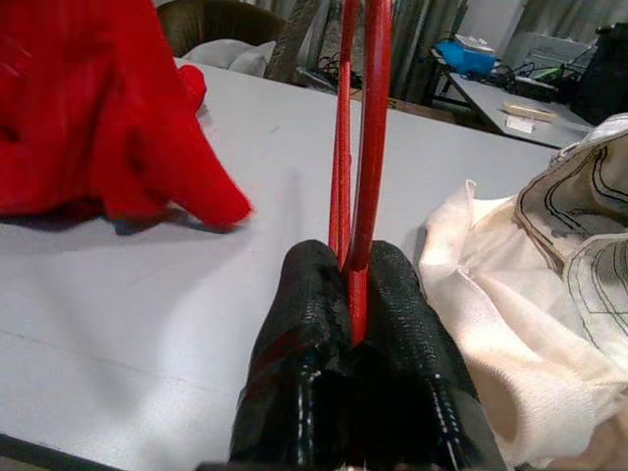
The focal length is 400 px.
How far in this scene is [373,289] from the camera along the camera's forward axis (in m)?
0.071

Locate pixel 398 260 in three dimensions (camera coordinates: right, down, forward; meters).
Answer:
(0.017, 0.005, 0.078)

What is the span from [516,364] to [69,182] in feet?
0.829

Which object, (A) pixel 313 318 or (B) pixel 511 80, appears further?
(B) pixel 511 80

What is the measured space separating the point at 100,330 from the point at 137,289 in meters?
0.033

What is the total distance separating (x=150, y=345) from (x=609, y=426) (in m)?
0.219

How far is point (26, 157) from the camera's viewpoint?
226 millimetres

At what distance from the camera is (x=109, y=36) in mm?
200

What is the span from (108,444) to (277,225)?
190mm

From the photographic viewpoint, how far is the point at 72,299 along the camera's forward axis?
21.9 cm

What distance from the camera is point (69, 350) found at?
19.4 centimetres

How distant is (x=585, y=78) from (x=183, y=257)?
1281mm

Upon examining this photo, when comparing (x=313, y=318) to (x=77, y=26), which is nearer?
(x=313, y=318)

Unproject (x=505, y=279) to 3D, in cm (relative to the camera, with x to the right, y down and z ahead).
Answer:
(12.2, 2.9, 24.7)

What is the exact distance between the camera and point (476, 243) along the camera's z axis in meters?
0.304

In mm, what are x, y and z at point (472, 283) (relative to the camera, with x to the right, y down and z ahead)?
(78, 24, 192)

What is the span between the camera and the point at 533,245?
1.013 ft

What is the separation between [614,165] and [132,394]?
342mm

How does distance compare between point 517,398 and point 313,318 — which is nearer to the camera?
point 313,318

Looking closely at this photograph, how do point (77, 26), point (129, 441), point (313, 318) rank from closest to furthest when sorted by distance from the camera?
point (313, 318), point (129, 441), point (77, 26)

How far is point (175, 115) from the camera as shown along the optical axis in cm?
23.3

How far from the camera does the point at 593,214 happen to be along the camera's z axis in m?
0.317

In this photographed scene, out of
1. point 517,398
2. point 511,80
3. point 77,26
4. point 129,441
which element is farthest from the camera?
point 511,80
